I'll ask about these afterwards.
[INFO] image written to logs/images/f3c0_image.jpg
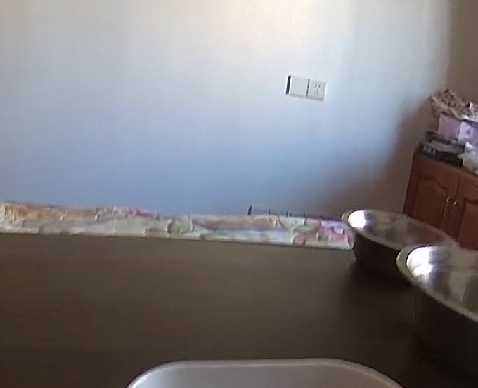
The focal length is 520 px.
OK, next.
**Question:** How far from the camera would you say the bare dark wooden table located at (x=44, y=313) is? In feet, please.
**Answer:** 1.1 ft

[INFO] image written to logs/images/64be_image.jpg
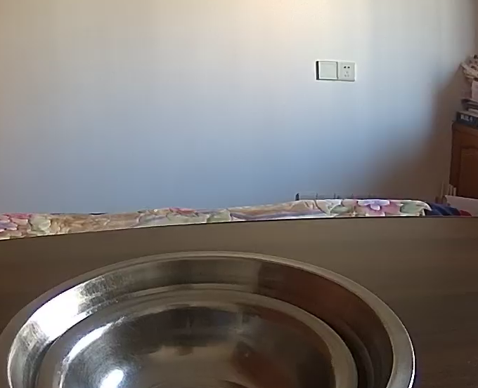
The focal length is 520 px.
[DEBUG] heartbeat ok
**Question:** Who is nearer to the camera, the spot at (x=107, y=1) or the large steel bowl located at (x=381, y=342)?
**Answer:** the large steel bowl located at (x=381, y=342)

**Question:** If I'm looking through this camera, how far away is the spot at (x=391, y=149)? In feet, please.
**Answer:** 7.7 ft

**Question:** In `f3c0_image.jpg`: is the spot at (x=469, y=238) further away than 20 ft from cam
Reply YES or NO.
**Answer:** NO

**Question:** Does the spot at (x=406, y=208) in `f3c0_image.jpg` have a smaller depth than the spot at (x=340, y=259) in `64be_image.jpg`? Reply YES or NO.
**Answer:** NO

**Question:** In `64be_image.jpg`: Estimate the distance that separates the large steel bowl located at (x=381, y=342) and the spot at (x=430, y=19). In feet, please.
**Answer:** 7.7 ft

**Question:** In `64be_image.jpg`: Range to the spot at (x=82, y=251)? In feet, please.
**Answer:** 1.7 ft

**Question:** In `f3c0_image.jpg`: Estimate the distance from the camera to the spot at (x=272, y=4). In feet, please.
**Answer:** 7.0 ft

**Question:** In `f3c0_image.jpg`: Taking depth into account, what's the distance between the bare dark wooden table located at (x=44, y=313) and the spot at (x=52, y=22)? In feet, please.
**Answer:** 6.2 ft

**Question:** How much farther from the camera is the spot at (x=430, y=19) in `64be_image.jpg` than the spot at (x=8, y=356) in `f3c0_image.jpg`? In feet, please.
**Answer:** 6.3 ft

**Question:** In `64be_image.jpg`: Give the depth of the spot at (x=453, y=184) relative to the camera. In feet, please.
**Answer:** 7.7 ft

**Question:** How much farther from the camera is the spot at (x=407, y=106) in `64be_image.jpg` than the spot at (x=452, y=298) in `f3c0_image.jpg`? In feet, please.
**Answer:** 6.2 ft

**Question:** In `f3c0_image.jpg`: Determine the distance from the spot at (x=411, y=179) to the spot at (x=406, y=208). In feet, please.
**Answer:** 0.5 ft

